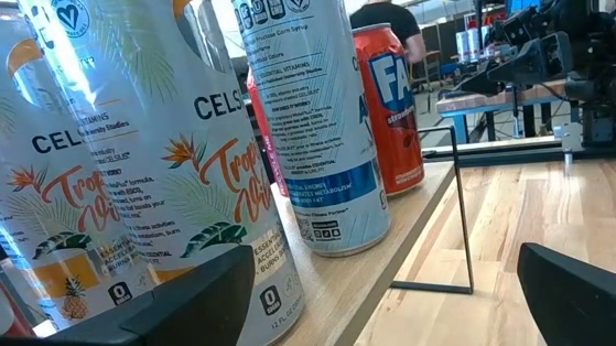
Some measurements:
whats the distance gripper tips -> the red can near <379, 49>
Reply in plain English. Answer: My estimate: 17.9 centimeters.
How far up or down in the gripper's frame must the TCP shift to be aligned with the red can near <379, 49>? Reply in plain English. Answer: Move 7.0 centimeters up.
